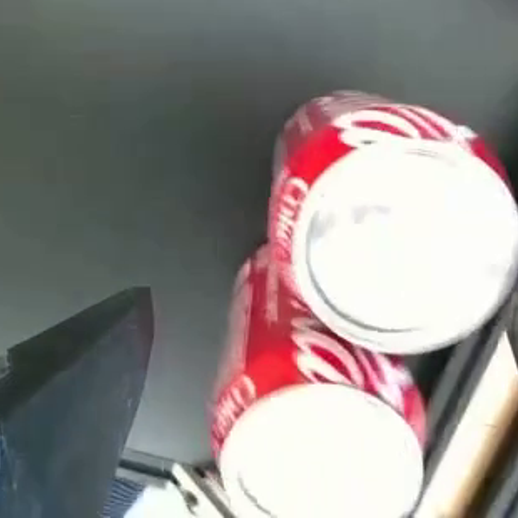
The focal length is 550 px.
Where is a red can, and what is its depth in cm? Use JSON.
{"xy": [316, 408], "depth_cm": 14.6}
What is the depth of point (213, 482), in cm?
30.6
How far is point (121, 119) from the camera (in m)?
0.246
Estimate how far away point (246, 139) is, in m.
0.250
